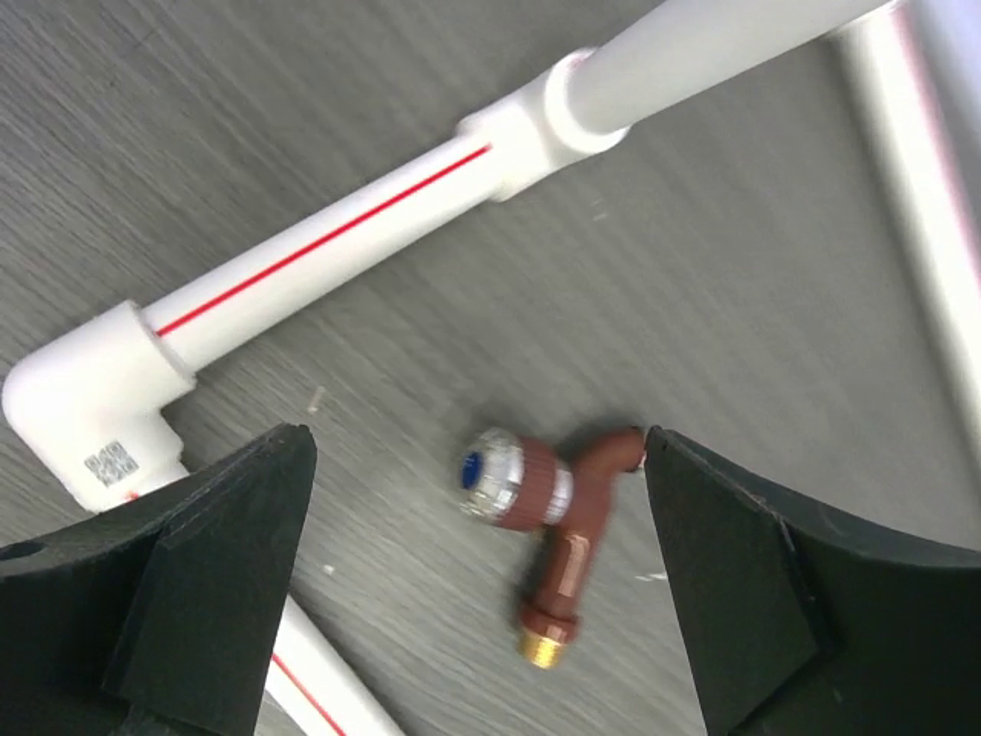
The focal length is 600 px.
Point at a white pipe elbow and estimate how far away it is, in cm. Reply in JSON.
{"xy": [86, 397], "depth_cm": 17.8}
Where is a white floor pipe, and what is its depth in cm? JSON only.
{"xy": [886, 69], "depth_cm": 30.6}
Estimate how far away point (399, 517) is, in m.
0.244
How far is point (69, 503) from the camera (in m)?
0.201
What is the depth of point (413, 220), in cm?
20.4
